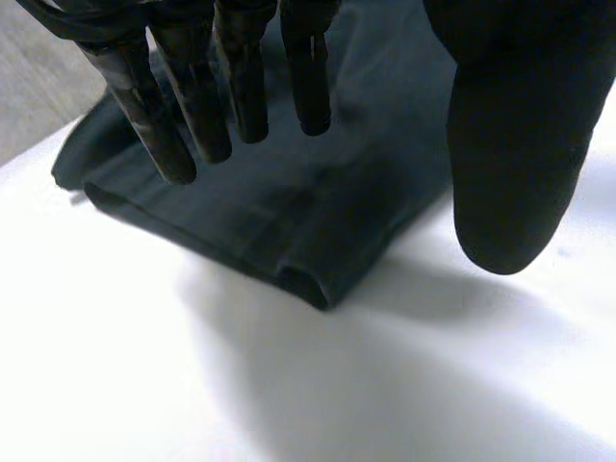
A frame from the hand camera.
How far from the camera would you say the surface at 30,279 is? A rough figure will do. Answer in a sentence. Along the camera's viewing axis, the surface at 30,279 is 35 centimetres out.
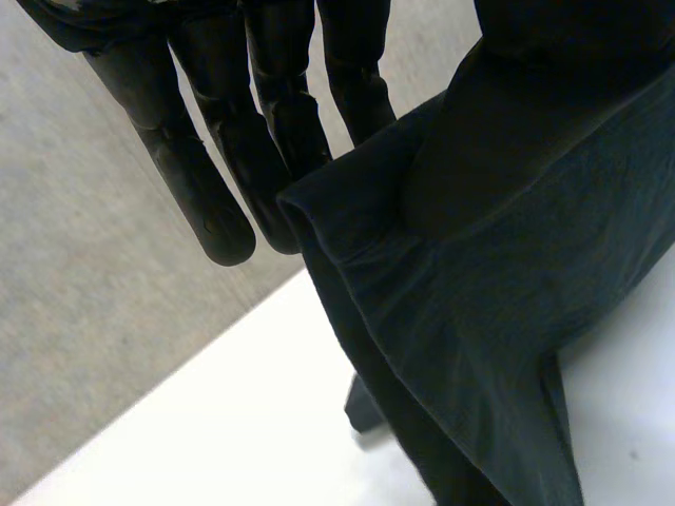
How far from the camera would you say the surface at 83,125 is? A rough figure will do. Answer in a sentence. Along the camera's viewing axis, the surface at 83,125 is 67 centimetres out.
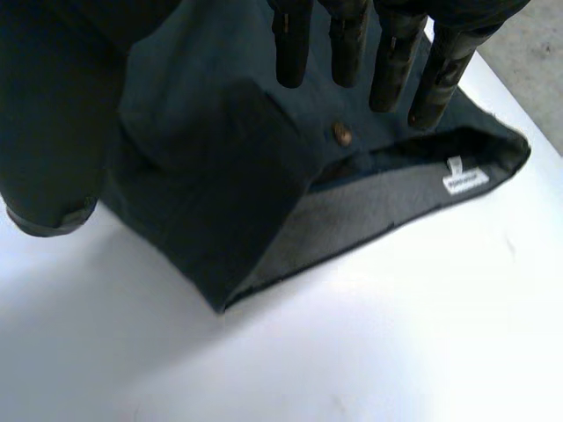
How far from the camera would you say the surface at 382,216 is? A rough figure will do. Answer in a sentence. Along the camera's viewing axis, the surface at 382,216 is 26 centimetres out.
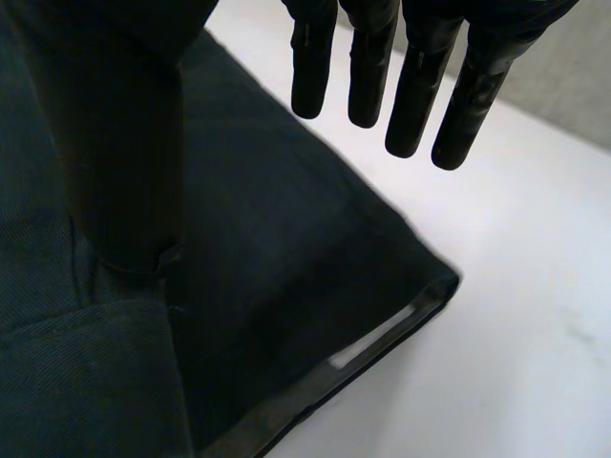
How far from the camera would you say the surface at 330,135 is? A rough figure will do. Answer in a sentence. Along the camera's viewing axis, the surface at 330,135 is 41 centimetres out.
